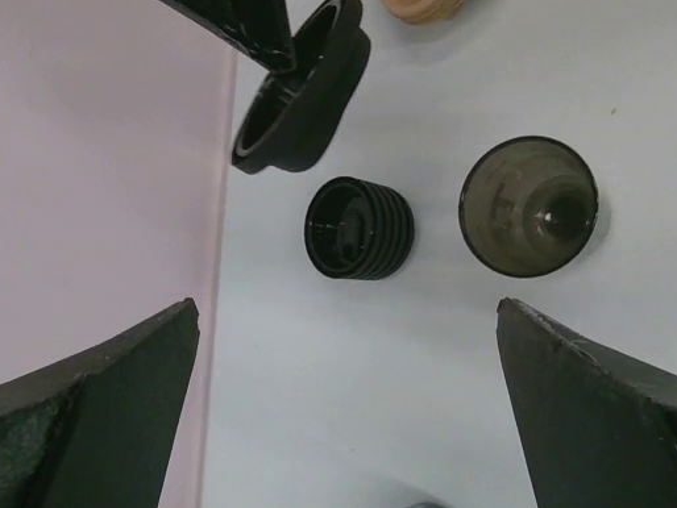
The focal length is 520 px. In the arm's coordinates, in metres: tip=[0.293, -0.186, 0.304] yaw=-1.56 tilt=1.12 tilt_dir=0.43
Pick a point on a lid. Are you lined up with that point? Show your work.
Lid: at (302, 99)
Where the gripper would land if lowered vertically: (612, 302)
Offset right in the image ≈ -0.035 m
Offset up in the image ≈ 0.079 m
Image right, in the arm's axes = (cos(yaw), sin(yaw)) = (cos(-1.56), sin(-1.56)) = (0.011, -1.000)
Image up, in the arm's axes = (-sin(yaw), cos(yaw)) = (1.000, 0.011)
Move = offset right × image right + offset up × image up = -0.035 × (0.011, -1.000) + 0.079 × (1.000, 0.011) = (0.079, 0.036) m
Target = tip + move = (0.293, -0.186) + (0.079, 0.036) = (0.372, -0.150) m
Distance to move = √(0.079² + 0.036²) = 0.087 m
Lined up (within 0.02 m)? 0.087 ≥ 0.02, so no
